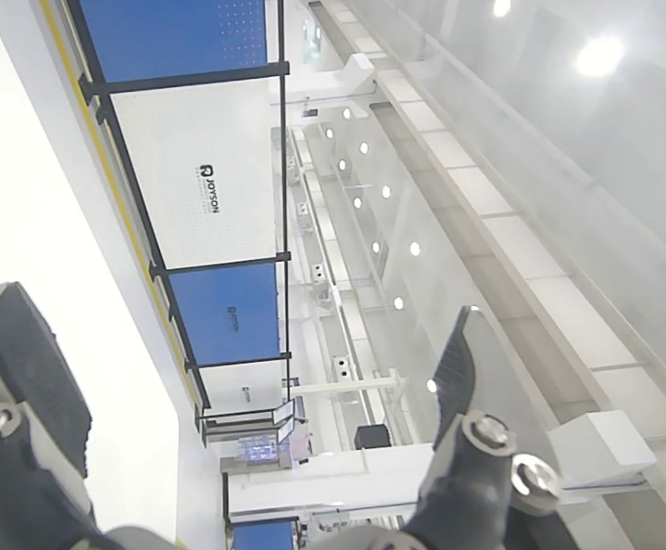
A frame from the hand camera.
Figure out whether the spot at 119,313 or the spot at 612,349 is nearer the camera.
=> spot at 119,313
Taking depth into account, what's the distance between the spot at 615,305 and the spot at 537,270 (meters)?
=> 0.56
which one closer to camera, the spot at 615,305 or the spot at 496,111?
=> spot at 615,305
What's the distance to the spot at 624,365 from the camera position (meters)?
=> 3.13
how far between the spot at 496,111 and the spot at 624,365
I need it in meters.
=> 2.24
